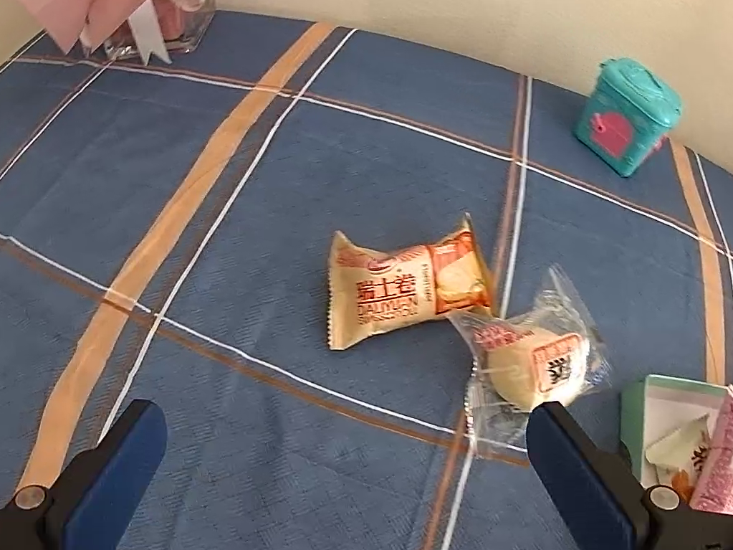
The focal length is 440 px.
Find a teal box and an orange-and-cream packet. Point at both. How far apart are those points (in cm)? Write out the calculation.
Teal box: pixel (630, 110), depth: about 29.9 cm
Orange-and-cream packet: pixel (379, 290), depth: about 23.4 cm
Difference across the image: about 27.3 cm
Depth difference = 29.9 - 23.4 = 6.5 cm
Total distance = sqrt(difference across the image^2 + depth difference^2) = sqrt(27.3^2 + 6.5^2) = 28.1 cm
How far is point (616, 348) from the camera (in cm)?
25.8
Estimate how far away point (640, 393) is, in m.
0.22
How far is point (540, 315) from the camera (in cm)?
22.5
